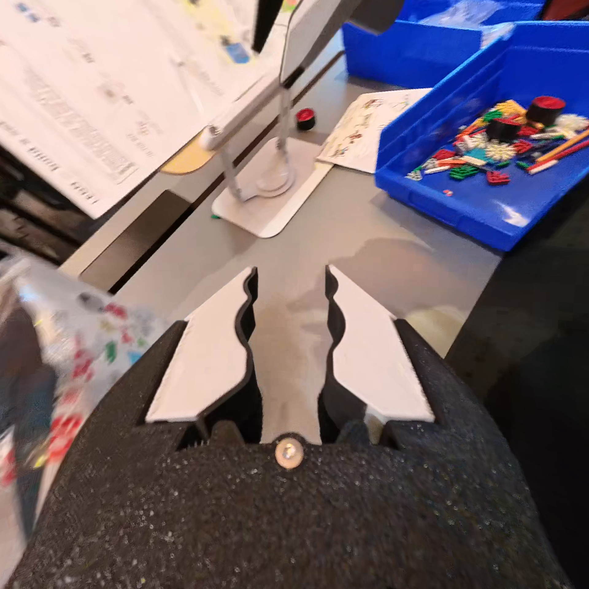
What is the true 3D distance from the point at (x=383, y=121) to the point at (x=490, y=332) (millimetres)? 407 mm
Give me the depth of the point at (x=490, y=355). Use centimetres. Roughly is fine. 28 cm
